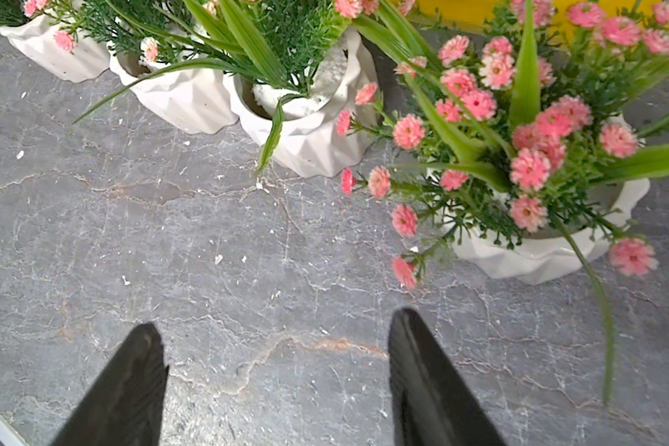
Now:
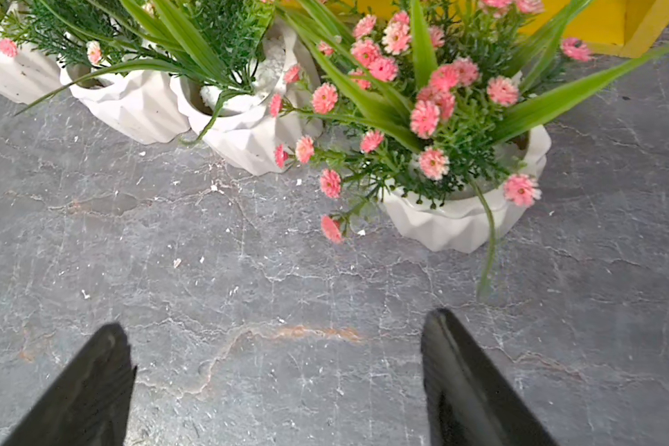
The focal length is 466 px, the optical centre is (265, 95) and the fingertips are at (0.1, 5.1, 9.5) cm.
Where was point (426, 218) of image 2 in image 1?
[496, 252]
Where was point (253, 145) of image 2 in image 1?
[307, 151]
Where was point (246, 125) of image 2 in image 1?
[302, 131]
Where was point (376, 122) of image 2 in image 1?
[468, 166]
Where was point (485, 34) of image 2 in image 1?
[598, 69]
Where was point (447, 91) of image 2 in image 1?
[556, 139]
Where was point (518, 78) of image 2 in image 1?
[627, 119]
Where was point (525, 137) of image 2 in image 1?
[624, 180]
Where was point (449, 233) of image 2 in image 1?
[520, 269]
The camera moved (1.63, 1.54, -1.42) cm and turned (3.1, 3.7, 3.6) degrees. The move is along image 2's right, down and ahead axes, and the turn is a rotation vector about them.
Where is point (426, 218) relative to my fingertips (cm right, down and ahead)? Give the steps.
Match in image 1: (496, 252)
Lens distortion: small
Without the rotation = (496, 252) rotated by (-3.1, -3.7, -3.6) degrees = (473, 262)
Shift in x = 473 - 426 = 47 px
Pixels from centre = 473 - 265 = 208 px
Depth = (focal length × move right - pixels from centre × move ahead) / shift = (466 × 1.63 - 208 × (-1.42)) / 47 = (759.58 - (-295.36)) / 47 = 1054.94 / 47 = 22.4 cm
Right of the camera ≈ 7.7 cm
Down from the camera ≈ 5.6 cm
From the fingertips = (right, down, depth) - fingertips = (7.7, 5.6, 22.4) - (0.1, 5.1, 9.5) = (7.6, 0.5, 12.9) cm
Would closing now pinch that exact spot? no
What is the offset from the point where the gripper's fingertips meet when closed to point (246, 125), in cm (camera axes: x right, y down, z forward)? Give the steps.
Match in image 1: (302, 131)
Lens distortion: small
Without the rotation = (302, 131) rotated by (-3.1, -3.7, -3.6) degrees = (275, 155)
Shift in y = 155 - 125 = 30 px
Pixels from centre = 155 - 95 = 60 px
Depth = (focal length × move down - pixels from centre × move ahead) / shift = (466 × 1.54 - 60 × (-1.42)) / 30 = (717.64 - (-85.2)) / 30 = 802.84 / 30 = 26.8 cm
Right of the camera ≈ -1.0 cm
Down from the camera ≈ 1.6 cm
From the fingertips = (right, down, depth) - fingertips = (-1.0, 1.6, 26.8) - (0.1, 5.1, 9.5) = (-1.1, -3.5, 17.3) cm
Would closing now pinch that exact spot? no
